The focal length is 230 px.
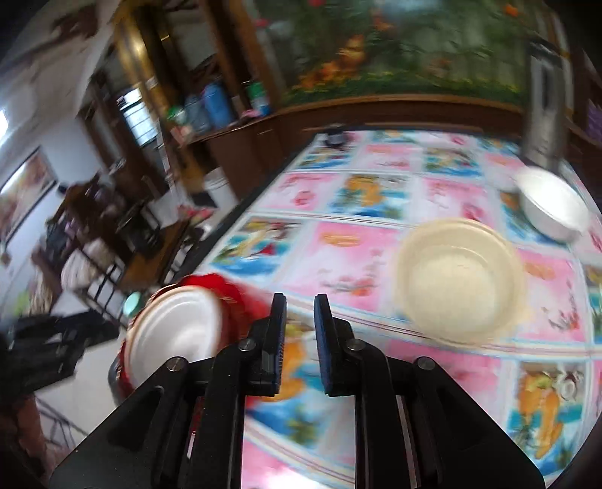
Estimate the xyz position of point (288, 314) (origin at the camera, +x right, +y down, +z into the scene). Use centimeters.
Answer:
(-1.0, 7.6, 25.2)

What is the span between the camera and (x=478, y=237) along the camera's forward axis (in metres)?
0.195

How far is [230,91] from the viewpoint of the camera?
4.349ft

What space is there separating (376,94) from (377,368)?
134.7cm

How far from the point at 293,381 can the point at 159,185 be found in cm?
388.2

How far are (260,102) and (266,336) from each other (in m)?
1.535

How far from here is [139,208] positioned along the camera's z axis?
0.906m

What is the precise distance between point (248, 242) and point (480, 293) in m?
0.333

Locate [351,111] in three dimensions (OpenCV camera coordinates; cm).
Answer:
(30.5, -75.4, 111.5)

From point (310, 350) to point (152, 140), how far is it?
17.069ft

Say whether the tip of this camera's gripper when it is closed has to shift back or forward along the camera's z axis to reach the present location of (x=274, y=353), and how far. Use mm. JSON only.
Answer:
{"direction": "back", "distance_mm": 51}

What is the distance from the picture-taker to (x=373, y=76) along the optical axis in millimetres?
970

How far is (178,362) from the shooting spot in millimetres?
66

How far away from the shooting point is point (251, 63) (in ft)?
3.577

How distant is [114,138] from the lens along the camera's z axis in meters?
2.401

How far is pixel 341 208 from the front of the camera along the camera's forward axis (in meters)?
0.361

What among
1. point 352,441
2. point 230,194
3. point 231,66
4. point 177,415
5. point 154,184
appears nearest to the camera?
point 177,415

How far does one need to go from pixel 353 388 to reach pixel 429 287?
0.643 ft

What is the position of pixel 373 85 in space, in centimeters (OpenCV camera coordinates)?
(41.6, -88.0, 99.6)

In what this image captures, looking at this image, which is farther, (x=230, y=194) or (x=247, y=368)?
(x=230, y=194)

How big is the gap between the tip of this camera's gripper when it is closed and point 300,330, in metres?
0.117

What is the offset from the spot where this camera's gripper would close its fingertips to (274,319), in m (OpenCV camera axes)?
(-0.011, -0.004, -0.031)

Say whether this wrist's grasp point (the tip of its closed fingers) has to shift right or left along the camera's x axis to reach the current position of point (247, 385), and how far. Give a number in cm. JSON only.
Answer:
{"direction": "left", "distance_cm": 1.8}

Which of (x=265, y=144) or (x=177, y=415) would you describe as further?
(x=265, y=144)

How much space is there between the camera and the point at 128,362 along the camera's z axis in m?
0.189

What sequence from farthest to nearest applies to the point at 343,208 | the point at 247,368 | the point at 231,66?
1. the point at 231,66
2. the point at 343,208
3. the point at 247,368

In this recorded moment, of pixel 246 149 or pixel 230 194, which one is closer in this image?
pixel 246 149
